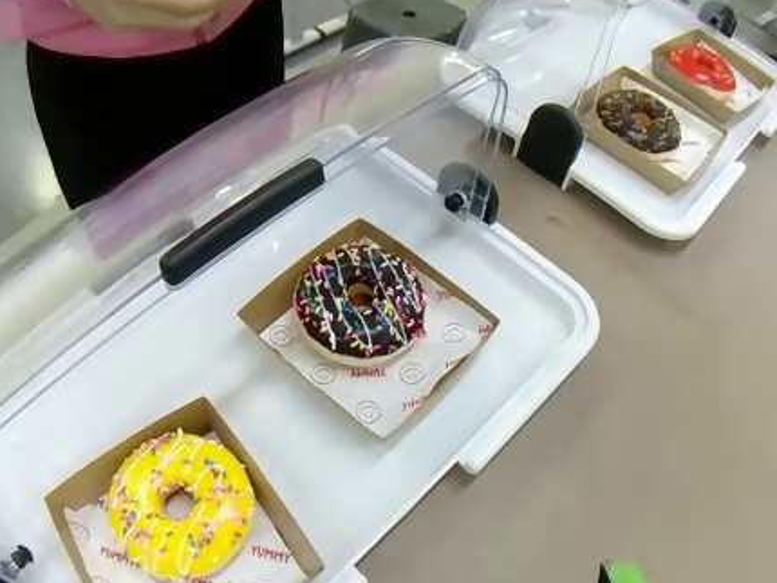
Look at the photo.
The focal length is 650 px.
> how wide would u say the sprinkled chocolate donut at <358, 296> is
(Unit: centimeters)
~8.8 centimeters
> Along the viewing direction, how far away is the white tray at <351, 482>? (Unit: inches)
~17.1 inches
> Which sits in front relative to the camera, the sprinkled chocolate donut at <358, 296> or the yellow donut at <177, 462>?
the yellow donut
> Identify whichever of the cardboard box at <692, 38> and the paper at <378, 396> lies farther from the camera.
the cardboard box
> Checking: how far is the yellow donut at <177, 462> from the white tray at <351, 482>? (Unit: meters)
~0.115 meters
